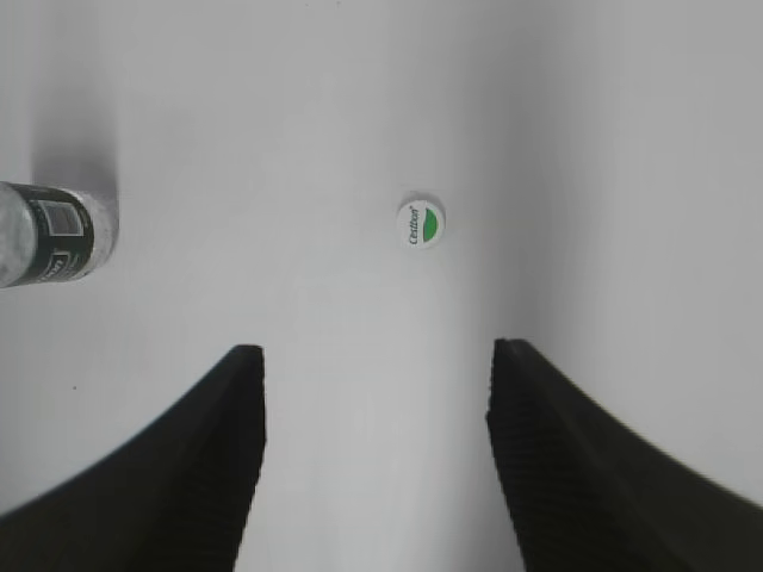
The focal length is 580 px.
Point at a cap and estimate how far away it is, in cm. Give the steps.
Pixel: (422, 221)
Endpoints: (421, 198), (421, 247)
Size in pixels = 247 - 198 = 49 px
Physical size ≈ 3.1 cm
Depth = focal length × physical size / size in pixels = 580 × 3.1 / 49 = 36.7 cm
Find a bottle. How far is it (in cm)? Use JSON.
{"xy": [54, 235], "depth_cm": 32.9}
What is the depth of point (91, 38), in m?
0.383
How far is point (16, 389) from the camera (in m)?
0.401
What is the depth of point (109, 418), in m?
0.396
